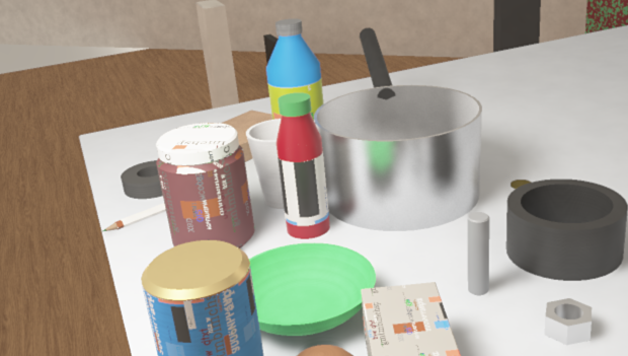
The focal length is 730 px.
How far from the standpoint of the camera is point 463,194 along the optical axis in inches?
28.27

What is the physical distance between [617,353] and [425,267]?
0.591 feet

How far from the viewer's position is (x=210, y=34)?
2.865 meters

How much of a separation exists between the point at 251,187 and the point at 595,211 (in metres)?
0.373

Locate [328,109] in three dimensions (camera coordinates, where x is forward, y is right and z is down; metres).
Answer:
(0.792, 0.016, -0.074)

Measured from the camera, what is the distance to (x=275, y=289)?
2.056 feet

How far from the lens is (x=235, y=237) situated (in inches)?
27.40

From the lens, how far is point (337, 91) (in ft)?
3.739

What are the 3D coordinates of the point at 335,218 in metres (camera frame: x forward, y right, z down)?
(0.750, 0.022, 0.041)

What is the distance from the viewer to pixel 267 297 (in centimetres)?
61.8

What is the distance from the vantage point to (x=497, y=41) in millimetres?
2058

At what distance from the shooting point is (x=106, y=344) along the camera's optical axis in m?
1.936

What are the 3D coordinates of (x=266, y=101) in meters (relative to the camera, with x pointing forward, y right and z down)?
(1.126, -0.072, -0.116)

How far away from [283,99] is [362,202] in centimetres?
12.6

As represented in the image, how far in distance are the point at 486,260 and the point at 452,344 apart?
13.2cm

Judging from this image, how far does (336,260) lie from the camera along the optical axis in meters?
0.634
